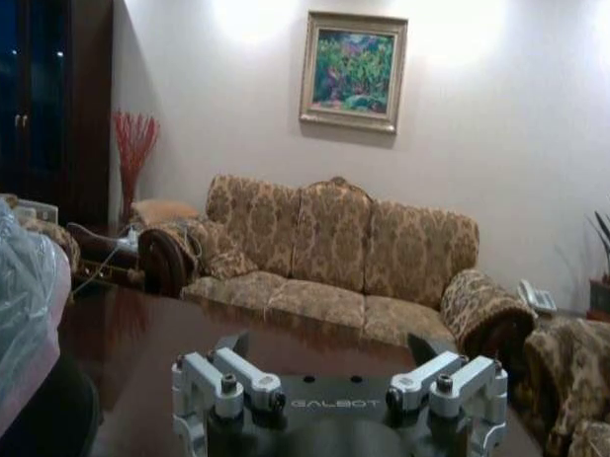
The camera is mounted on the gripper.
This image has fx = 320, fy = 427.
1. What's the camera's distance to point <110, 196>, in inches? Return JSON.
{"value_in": 123.5}
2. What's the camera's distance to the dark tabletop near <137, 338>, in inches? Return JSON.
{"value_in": 45.9}
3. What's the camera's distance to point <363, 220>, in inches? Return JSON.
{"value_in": 93.6}
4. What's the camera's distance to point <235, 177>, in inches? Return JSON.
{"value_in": 101.5}
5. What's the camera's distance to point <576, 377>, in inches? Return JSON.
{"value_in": 50.8}
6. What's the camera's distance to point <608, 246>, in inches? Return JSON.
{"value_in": 84.7}
